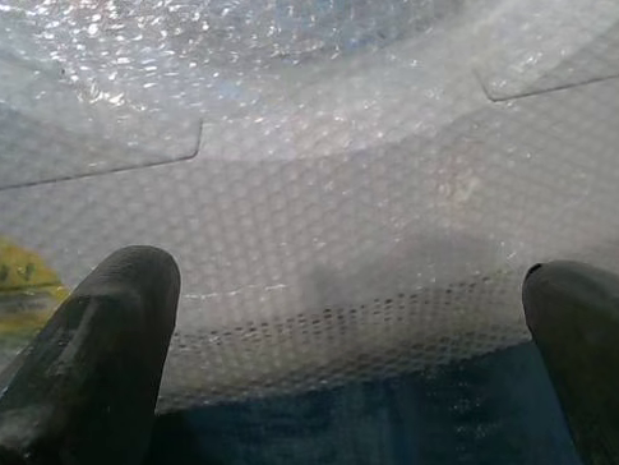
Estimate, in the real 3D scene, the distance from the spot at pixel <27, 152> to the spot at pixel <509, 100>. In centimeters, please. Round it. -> 24 centimetres.
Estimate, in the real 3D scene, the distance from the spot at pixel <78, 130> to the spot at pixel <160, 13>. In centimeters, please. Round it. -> 7 centimetres.
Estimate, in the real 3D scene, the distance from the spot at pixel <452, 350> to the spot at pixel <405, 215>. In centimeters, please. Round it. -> 12 centimetres.
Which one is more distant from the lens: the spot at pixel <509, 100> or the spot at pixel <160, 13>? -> The spot at pixel <509, 100>.
